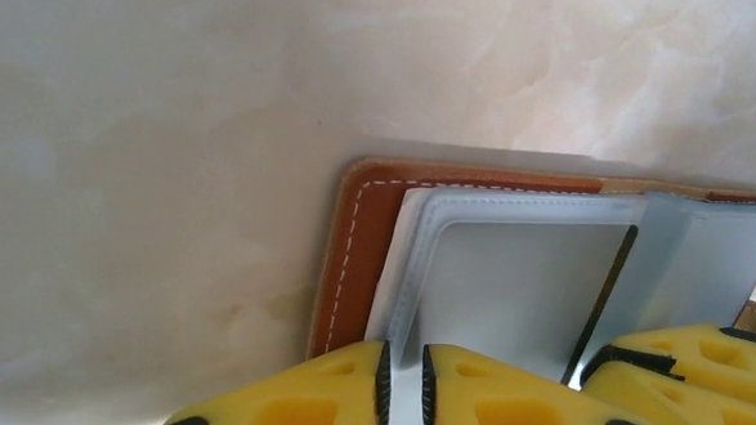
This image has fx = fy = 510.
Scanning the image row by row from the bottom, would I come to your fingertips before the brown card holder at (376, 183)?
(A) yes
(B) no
A
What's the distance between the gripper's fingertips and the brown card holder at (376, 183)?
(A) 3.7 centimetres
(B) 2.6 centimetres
A
